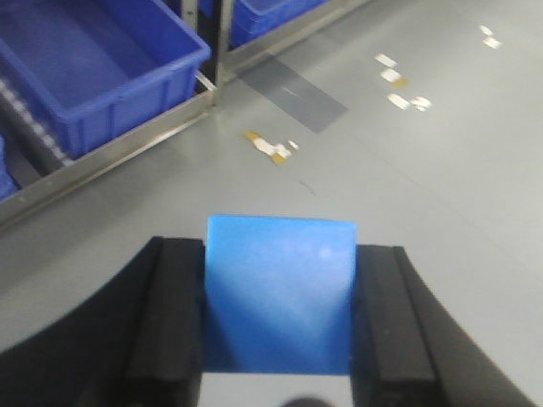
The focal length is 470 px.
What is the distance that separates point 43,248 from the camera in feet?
3.39

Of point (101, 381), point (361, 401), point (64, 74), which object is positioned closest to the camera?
point (101, 381)

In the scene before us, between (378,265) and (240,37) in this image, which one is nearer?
(378,265)

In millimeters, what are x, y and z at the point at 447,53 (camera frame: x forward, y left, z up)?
(1671, -622, 533)

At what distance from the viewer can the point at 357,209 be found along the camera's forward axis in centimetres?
112.2

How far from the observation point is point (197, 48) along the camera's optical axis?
154.5 centimetres

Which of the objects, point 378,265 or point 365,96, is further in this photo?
point 365,96

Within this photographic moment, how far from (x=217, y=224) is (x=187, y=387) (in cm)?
3.4

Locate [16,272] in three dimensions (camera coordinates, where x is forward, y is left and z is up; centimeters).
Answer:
(102.3, 54.3, -14.7)

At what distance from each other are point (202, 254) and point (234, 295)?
0.01 meters

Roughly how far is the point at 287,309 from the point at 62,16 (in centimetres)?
244.9

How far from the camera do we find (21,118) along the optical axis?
5.697 feet

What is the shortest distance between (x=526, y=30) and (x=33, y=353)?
225.4 centimetres

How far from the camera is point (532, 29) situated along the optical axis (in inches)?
77.31

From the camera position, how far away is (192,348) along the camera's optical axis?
8.8 centimetres

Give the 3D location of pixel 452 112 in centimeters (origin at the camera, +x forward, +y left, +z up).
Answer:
(135.8, -51.6, 26.1)

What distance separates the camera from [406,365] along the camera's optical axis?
79mm

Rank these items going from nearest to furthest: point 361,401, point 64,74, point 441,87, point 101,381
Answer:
point 101,381 → point 361,401 → point 441,87 → point 64,74

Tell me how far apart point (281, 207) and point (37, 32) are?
5.320ft

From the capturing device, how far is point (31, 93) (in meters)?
1.59

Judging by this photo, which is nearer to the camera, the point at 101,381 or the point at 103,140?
the point at 101,381

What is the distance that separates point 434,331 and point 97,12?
2.39 metres

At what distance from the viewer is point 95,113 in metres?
1.03
